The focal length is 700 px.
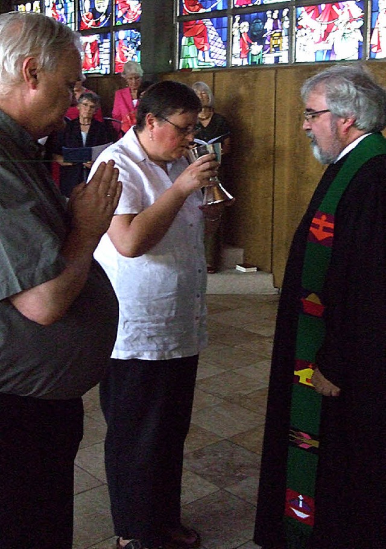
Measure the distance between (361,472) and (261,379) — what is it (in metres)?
2.19

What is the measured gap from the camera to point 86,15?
8.94m

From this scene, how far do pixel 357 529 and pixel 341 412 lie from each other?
0.37 meters

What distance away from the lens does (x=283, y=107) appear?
6.41 meters

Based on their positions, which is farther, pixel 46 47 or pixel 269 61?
pixel 269 61

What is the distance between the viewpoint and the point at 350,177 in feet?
7.10

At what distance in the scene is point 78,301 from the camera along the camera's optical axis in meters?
1.62

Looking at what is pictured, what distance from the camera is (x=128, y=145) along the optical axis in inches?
91.0

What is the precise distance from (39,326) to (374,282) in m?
1.02

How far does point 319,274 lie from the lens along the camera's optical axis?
225 cm

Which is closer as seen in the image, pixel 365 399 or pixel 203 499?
pixel 365 399

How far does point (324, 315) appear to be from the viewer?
87.5 inches

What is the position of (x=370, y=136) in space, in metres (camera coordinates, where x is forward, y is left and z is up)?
(2.18, -0.55, 0.43)

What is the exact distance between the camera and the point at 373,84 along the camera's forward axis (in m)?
2.18

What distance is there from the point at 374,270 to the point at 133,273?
76 centimetres

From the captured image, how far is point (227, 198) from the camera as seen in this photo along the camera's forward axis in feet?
7.82

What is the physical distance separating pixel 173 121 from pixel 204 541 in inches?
61.0

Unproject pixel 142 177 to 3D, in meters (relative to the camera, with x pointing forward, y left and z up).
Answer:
(2.26, 0.16, 0.31)

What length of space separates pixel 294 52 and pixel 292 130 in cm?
76

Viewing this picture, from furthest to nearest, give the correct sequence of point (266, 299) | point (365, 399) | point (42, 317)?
point (266, 299) > point (365, 399) > point (42, 317)

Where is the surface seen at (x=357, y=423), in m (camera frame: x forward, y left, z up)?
(2.15, -0.50, -0.45)

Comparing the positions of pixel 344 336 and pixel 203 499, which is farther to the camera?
pixel 203 499

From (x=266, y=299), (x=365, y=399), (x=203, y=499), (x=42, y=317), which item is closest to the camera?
(x=42, y=317)
